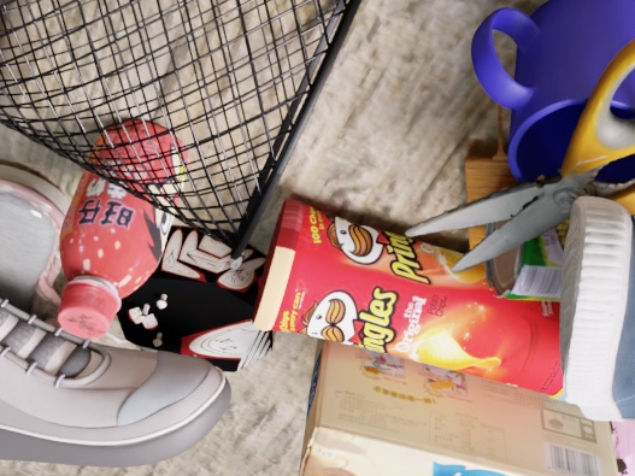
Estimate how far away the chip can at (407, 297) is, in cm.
72.8
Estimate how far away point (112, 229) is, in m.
0.629
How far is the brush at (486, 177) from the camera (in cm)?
67.1
